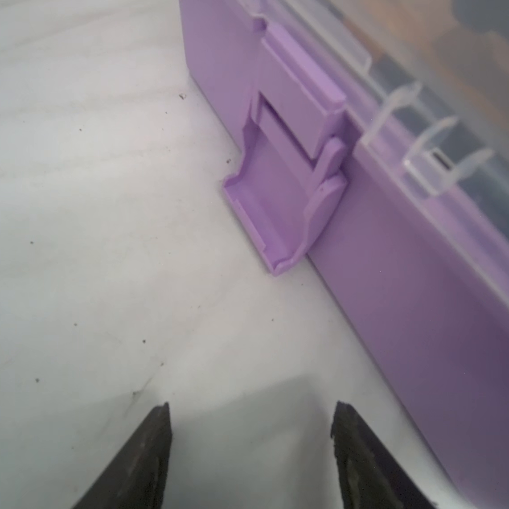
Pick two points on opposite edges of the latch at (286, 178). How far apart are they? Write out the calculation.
Real size ≈ 6.8 cm
Opposite edges: (264, 261), (317, 64)
Apparent size = √((317 − 264)² + (261 − 64)²) = 204 px
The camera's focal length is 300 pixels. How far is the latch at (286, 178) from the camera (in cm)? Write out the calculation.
Depth = focal length × real size / apparent size = 300 × 6.8 / 204 = 10.0 cm
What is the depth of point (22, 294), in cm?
11.5
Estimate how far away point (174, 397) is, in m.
0.104
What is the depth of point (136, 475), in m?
0.068
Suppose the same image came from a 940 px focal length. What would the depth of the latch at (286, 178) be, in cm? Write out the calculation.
Depth = focal length × real size / apparent size = 940 × 6.8 / 204 = 31.3 cm
